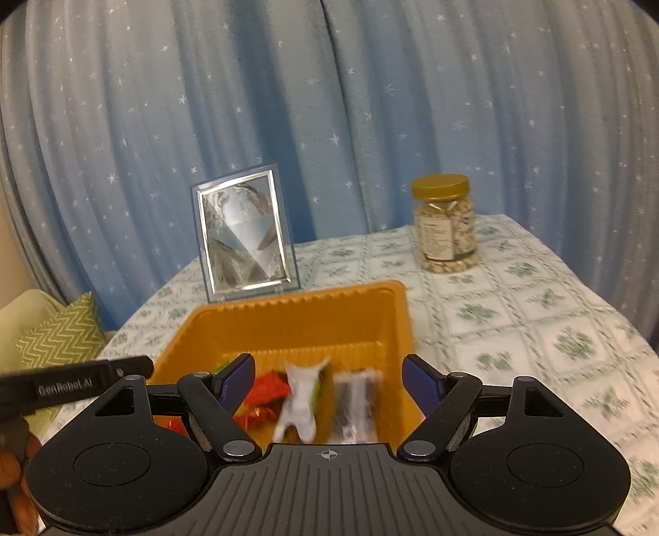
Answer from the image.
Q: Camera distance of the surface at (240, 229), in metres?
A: 0.503m
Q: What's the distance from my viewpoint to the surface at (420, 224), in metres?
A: 0.455m
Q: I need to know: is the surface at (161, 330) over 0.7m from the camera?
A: No
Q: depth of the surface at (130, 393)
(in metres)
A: 0.073m
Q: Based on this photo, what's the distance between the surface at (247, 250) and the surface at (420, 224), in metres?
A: 0.285m
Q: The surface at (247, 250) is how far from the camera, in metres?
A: 0.505m
